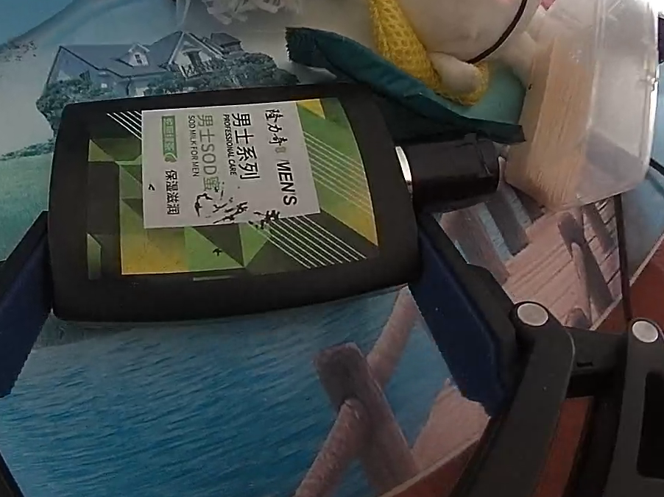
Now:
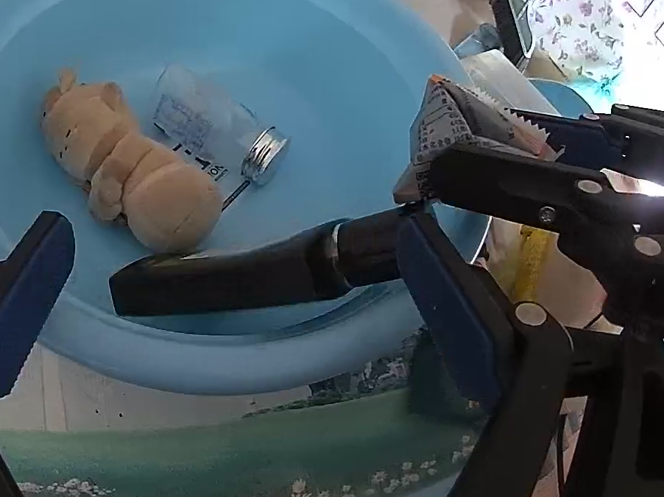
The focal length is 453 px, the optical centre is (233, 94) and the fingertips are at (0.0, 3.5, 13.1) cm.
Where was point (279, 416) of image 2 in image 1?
[7, 166]
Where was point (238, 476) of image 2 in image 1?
out of view
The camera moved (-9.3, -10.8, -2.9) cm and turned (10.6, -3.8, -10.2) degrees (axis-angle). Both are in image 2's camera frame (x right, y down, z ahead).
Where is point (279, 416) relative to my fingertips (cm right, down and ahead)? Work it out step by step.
Same point in image 1: (7, 166)
Lens distortion: too large to triangulate
Depth: about 16.4 cm
Right of the camera: about 2.0 cm
Down from the camera: about 14.4 cm
Offset = (right, down, depth) - fingertips = (2.0, 14.4, 16.4) - (0.0, 3.5, 13.1) = (2.0, 10.9, 3.3) cm
Between the fingers? no
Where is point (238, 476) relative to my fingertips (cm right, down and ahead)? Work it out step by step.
Same point in image 1: out of view, so can't triangulate
Depth: about 14.2 cm
Right of the camera: about 0.2 cm
Down from the camera: about 16.3 cm
Offset = (right, down, depth) - fingertips = (0.2, 16.3, 14.2) - (0.0, 3.5, 13.1) = (0.2, 12.8, 1.1) cm
Between the fingers? no
